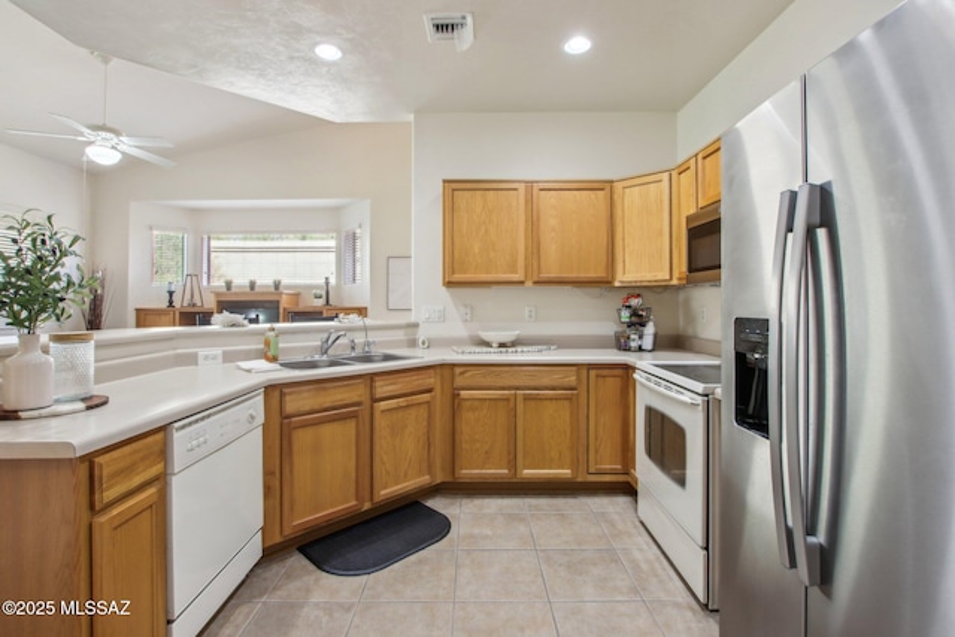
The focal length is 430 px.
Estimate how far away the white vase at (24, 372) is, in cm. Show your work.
Edge pixels: (25, 333), (25, 410)
Physical size ≈ 22.6 cm
Apparent size = 410 − 333 = 77 px
Distance from the camera = focal length × physical size ÷ apparent size = 430 × 22.6 ÷ 77 = 126.2 cm
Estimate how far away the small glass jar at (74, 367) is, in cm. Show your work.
Edge pixels: (70, 332), (70, 400)
Physical size ≈ 22.3 cm
Apparent size = 400 − 332 = 68 px
Distance from the camera = focal length × physical size ÷ apparent size = 430 × 22.3 ÷ 68 = 141.0 cm
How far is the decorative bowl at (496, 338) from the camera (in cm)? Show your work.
Edge pixels: (478, 335), (518, 335)
Physical size ≈ 29.2 cm
Apparent size = 518 − 478 = 40 px
Distance from the camera = focal length × physical size ÷ apparent size = 430 × 29.2 ÷ 40 = 313.9 cm
